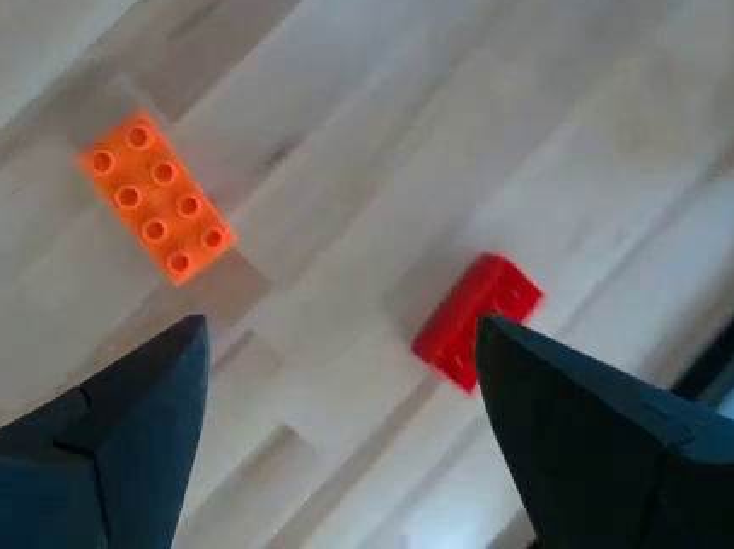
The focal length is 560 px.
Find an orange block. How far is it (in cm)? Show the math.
Location: (132, 164)
Endpoints: (108, 131), (204, 266)
Size in pixels = sqrt((204 - 108)^2 + (266 - 131)^2) = 166 px
Actual size ≈ 6.3 cm
Depth = focal length * actual size / size in pixels = 560 * 6.3 / 166 = 21.3 cm
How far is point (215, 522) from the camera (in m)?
0.271
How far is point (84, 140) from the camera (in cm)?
22.1
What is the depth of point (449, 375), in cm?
27.0
